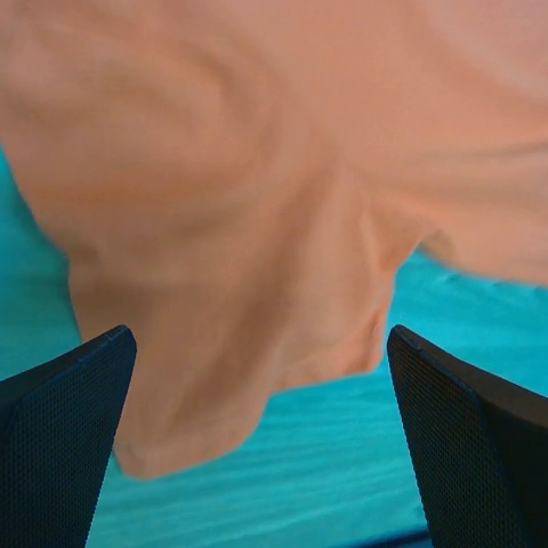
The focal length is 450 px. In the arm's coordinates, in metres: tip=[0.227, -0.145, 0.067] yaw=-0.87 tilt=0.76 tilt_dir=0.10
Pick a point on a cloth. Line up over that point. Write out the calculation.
Cloth: at (234, 164)
Going straight down, the gripper lands at: (202, 292)
Gap right in the image ≈ 0.016 m
Gap up in the image ≈ 0.055 m
Image right, in the arm's axes = (cos(yaw), sin(yaw)) = (cos(-0.87), sin(-0.87)) = (0.645, -0.764)
Image up, in the arm's axes = (-sin(yaw), cos(yaw)) = (0.764, 0.645)
Move = gap right × image right + gap up × image up = 0.016 × (0.645, -0.764) + 0.055 × (0.764, 0.645) = (0.052, 0.023) m
Target = tip + move = (0.227, -0.145) + (0.052, 0.023) = (0.279, -0.122) m
Distance to move = √(0.052² + 0.023²) = 0.057 m
Already lined up (within 0.02 m)? 0.057 ≥ 0.02, so no
